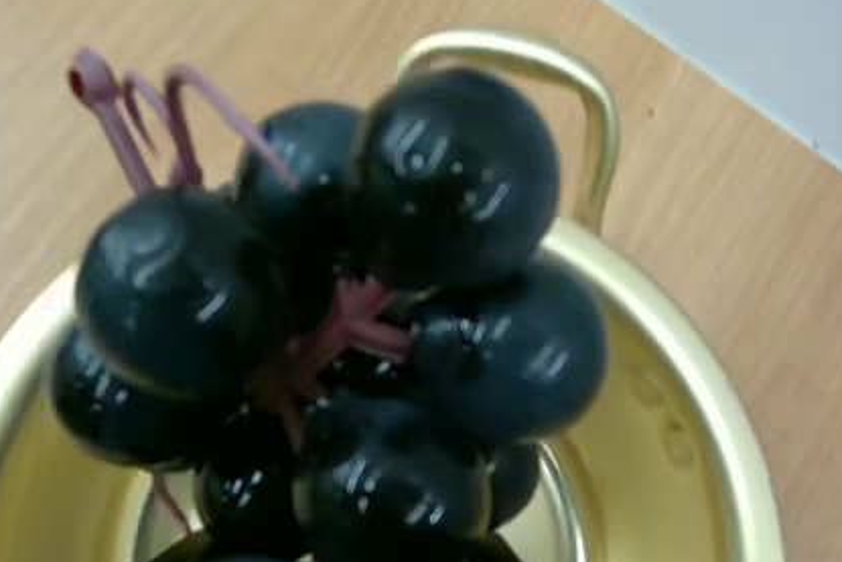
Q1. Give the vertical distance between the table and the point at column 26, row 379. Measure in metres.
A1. 0.070 metres

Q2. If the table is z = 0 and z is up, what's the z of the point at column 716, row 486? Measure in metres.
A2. 0.071 metres

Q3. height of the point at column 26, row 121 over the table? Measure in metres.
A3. 0.000 metres

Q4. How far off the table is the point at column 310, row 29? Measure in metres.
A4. 0.000 metres

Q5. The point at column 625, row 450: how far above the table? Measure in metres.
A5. 0.044 metres

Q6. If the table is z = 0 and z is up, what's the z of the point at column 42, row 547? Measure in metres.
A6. 0.044 metres

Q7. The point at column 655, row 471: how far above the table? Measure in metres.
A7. 0.052 metres

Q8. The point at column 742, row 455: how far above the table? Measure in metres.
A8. 0.076 metres

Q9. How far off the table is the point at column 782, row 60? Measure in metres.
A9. 0.019 metres

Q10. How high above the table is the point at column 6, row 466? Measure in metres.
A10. 0.067 metres

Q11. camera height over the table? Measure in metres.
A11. 0.223 metres

